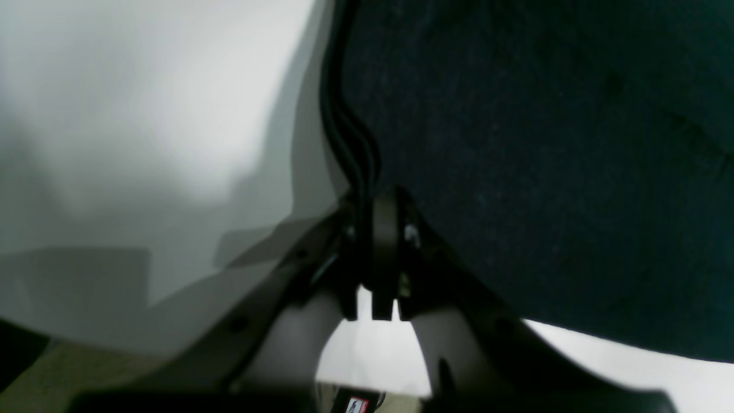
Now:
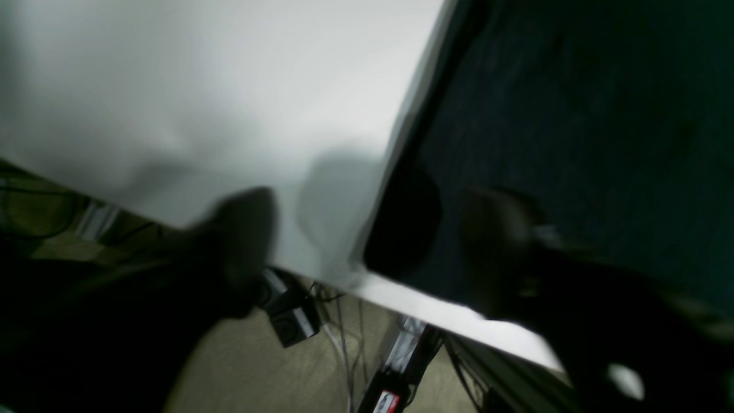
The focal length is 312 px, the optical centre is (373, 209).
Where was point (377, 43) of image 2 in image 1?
[243, 51]
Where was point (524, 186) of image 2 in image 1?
[440, 214]
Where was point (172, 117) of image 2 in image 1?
out of view
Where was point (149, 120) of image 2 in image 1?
out of view
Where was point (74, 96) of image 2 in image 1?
out of view
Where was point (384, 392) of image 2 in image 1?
[352, 401]
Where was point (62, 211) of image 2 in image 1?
out of view
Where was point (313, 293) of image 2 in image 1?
hidden
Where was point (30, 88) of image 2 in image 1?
out of view
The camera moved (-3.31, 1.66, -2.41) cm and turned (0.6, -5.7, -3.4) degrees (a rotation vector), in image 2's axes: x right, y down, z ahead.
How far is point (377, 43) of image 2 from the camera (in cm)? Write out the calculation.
Match in image 1: (243, 51)
Lens distortion: small
Without the rotation = (243, 51) rotated by (-0.6, 5.7, 3.4) degrees = (288, 54)
Shift in x = 288 - 377 = -89 px
Pixels from centre = 288 - 373 = -85 px
Depth = (focal length · move right - pixels from centre · move ahead) / shift = (312 · (-3.31) - (-85) · (-2.41)) / (-89) = (-1032.72 - 204.85) / (-89) = -1237.57 / (-89) = 13.9 cm
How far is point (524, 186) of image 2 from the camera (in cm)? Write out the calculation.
Match in image 1: (440, 214)
Lens distortion: small
Without the rotation = (440, 214) rotated by (-0.6, 5.7, 3.4) degrees = (473, 222)
Shift in x = 473 - 524 = -51 px
Pixels from centre = 473 - 373 = 100 px
Depth = (focal length · move right - pixels from centre · move ahead) / shift = (312 · (-3.31) - 100 · (-2.41)) / (-51) = (-1032.72 - (-241)) / (-51) = -791.72 / (-51) = 15.5 cm
